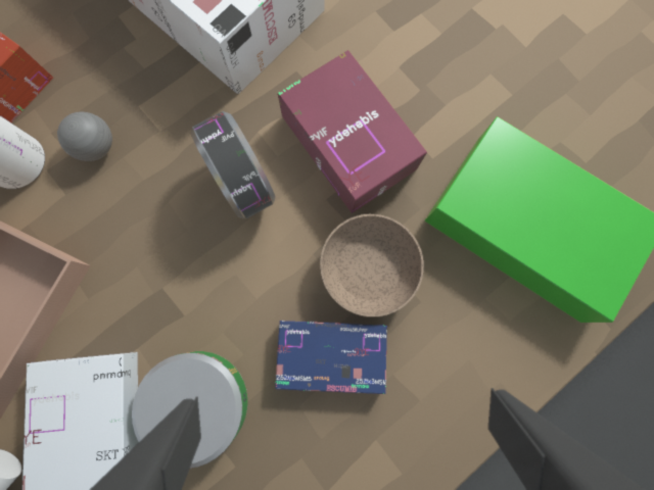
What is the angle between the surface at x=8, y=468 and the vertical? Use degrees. about 0°
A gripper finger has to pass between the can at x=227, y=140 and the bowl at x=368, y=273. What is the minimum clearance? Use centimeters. about 5.4 cm
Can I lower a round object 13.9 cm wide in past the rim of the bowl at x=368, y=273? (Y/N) N
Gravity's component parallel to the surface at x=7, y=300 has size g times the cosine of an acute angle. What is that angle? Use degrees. about 90°
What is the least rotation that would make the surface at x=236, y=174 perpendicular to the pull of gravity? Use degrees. about 31°
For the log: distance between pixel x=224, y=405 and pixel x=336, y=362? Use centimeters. about 9.3 cm
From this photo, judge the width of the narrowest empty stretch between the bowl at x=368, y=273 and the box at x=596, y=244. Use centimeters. about 2.6 cm
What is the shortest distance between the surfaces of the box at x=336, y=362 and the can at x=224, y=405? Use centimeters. about 2.6 cm
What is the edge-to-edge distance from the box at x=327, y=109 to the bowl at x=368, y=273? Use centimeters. about 1.1 cm
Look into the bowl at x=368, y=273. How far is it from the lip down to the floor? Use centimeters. about 2.5 cm
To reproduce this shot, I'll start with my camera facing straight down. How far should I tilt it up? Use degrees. about 11°
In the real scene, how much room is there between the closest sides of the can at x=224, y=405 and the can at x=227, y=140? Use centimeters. about 11.4 cm
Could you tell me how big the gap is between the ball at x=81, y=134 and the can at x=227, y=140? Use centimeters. about 8.5 cm
